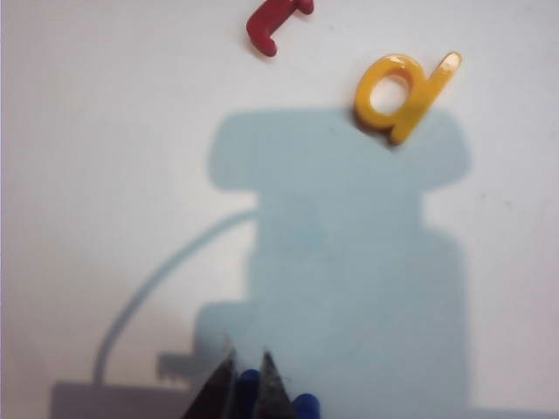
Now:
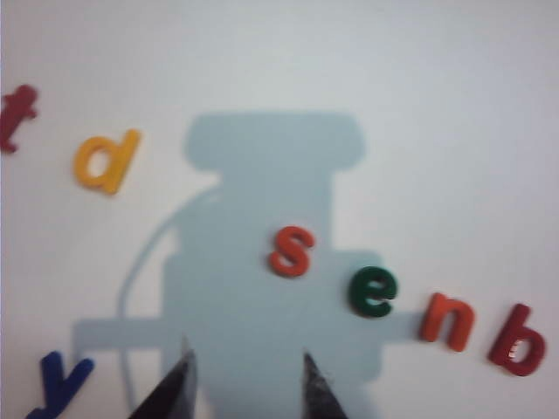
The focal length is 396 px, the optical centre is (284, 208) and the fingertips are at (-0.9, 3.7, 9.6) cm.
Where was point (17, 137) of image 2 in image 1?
[279, 37]
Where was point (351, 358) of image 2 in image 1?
out of view
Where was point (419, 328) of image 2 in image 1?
out of view
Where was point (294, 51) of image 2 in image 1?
out of view
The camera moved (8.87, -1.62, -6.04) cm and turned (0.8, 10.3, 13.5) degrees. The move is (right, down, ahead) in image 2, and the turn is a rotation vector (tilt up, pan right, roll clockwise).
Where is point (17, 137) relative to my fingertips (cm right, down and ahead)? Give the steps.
Match in image 1: (279, 37)
Lens distortion: small
With the camera's turn undone = (279, 37) rotated by (-0.8, -10.3, -13.5) degrees = (167, 53)
Parallax in x = 167 - 17 = 150 px
Pixels from centre = 167 - 284 = -117 px
Depth = (focal length × move right - pixels from centre × move ahead) / parallax = (396 × 8.87 - (-117) × (-6.04)) / 150 = (3512.52 - 706.68) / 150 = 2805.84 / 150 = 18.7 cm
Right of the camera = (x - centre x) × depth / focal length = (17 - 284) × 18.7 / 396 = -12.6 cm
Down from the camera = (y - centre y) × depth / focal length = (137 - 208) × 18.7 / 396 = -3.4 cm
Offset = (right, down, depth) - fingertips = (-12.6, -3.4, 18.7) - (-0.9, 3.7, 9.6) = (-11.7, -7.1, 9.1) cm
Between the fingers? no
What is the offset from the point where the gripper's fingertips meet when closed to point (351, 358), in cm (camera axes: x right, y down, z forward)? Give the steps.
Match in image 1: out of view, so can't triangulate
Depth ≈ 19.5 cm
Right of the camera = (x - centre x) × depth / focal length = (351 - 284) × 19.5 / 396 = 3.3 cm
Down from the camera = (y - centre y) × depth / focal length = (358 - 208) × 19.5 / 396 = 7.4 cm
Offset = (right, down, depth) - fingertips = (3.3, 7.4, 19.5) - (-0.9, 3.7, 9.6) = (4.2, 3.7, 9.9) cm
Between the fingers? no
